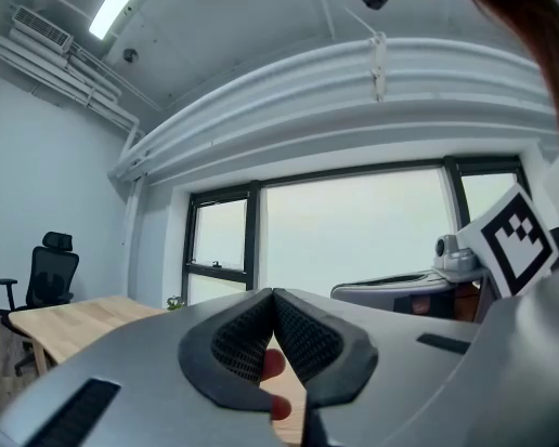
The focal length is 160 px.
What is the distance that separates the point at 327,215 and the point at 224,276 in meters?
1.102

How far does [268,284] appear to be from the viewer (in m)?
1.390

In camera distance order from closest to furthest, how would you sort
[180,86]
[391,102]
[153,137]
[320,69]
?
[320,69]
[391,102]
[153,137]
[180,86]

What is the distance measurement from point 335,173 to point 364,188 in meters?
0.259

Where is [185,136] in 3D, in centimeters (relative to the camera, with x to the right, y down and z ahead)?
(-76.8, -71.0, 111.1)

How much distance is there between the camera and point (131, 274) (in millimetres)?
1636

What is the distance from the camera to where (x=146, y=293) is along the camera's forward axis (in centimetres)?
153.8

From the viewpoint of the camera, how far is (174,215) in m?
1.622

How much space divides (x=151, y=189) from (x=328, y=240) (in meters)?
2.331

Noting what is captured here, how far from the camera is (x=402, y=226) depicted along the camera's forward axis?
3.435 ft

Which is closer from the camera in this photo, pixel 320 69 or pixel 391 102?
pixel 320 69

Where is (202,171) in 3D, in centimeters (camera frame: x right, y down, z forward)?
(-76.5, -51.1, 146.1)

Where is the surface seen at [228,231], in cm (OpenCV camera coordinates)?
(-52.1, 8.1, 161.0)

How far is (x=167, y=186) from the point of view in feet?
5.532

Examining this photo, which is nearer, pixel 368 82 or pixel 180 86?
pixel 368 82

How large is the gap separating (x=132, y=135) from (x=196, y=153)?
4.363 feet

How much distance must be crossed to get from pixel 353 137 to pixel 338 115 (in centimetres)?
19.1

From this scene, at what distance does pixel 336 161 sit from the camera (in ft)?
3.720

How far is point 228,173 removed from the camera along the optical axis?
1328 millimetres

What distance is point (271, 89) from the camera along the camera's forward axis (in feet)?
2.490

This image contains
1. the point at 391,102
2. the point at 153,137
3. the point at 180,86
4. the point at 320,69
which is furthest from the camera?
the point at 180,86

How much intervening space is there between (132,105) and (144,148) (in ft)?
4.449

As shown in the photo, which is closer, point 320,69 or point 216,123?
point 320,69
